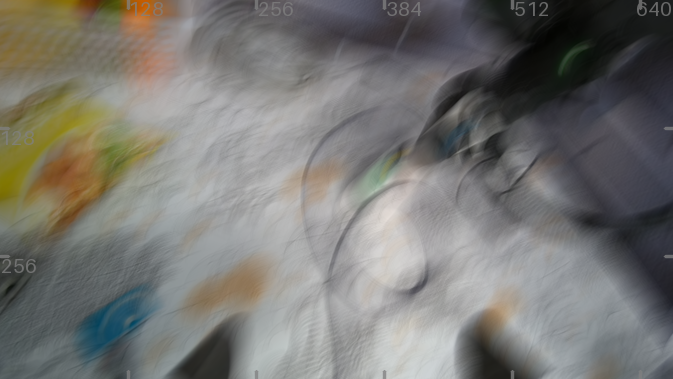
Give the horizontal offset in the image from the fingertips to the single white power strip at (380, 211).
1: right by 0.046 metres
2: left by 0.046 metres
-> 1
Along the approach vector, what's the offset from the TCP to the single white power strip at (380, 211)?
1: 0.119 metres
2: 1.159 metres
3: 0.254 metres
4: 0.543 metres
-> 3
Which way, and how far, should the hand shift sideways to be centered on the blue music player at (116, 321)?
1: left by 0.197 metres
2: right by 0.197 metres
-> 1
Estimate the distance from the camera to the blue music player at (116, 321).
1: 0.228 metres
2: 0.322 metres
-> 1
